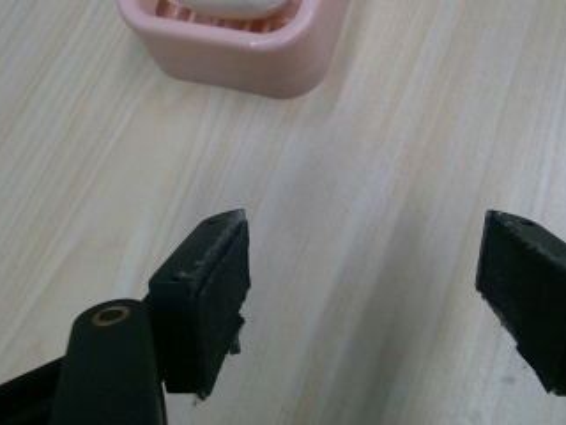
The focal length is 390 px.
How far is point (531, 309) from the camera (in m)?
0.079
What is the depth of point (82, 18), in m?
0.195
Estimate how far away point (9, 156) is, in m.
0.180
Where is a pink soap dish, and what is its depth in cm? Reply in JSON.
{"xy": [264, 57], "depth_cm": 14.7}
